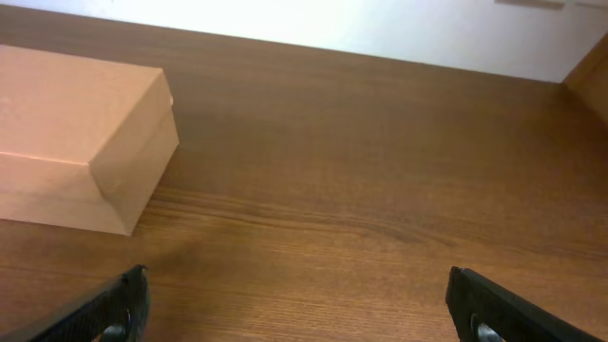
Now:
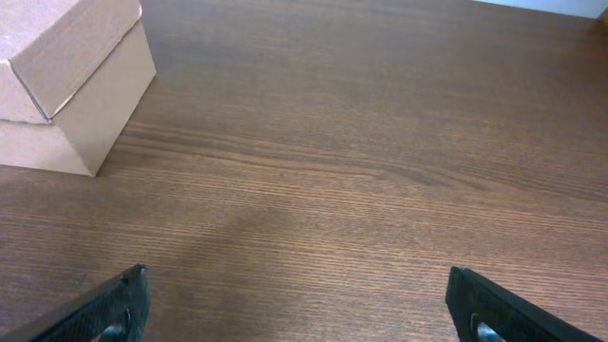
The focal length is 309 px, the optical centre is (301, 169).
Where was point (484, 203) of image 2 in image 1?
[453, 258]
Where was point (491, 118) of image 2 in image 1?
[463, 180]
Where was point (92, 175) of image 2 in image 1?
[128, 234]
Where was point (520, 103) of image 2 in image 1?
[488, 165]
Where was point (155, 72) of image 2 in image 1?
[178, 143]
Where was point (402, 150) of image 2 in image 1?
[384, 211]
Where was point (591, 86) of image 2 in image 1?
[552, 149]
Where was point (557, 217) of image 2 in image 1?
[515, 270]
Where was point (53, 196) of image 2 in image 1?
[98, 253]
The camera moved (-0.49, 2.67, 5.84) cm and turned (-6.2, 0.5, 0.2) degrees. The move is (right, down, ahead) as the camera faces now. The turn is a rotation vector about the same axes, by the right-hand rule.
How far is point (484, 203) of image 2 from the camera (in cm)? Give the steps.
Same point in image 1: (453, 258)
Lens distortion: small
Without the rotation = (453, 258) rotated by (6.2, -0.5, -0.2) degrees = (446, 222)
Shift in x = 446 - 484 = -38 px
Pixels from centre = 446 - 301 = 145 px
Depth = (focal length * move right - pixels from centre * move ahead) / shift = (309 * (-0.49) - 145 * 5.84) / (-38) = (-151.41 - 846.8) / (-38) = -998.21 / (-38) = 26.3 cm
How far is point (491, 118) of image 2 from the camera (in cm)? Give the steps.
Same point in image 1: (463, 180)
Lens distortion: small
Without the rotation = (463, 180) rotated by (6.2, -0.5, -0.2) degrees = (460, 146)
Shift in x = 460 - 491 = -31 px
Pixels from centre = 460 - 301 = 159 px
Depth = (focal length * move right - pixels from centre * move ahead) / shift = (309 * (-0.49) - 159 * 5.84) / (-31) = (-151.41 - 928.56) / (-31) = -1079.97 / (-31) = 34.8 cm
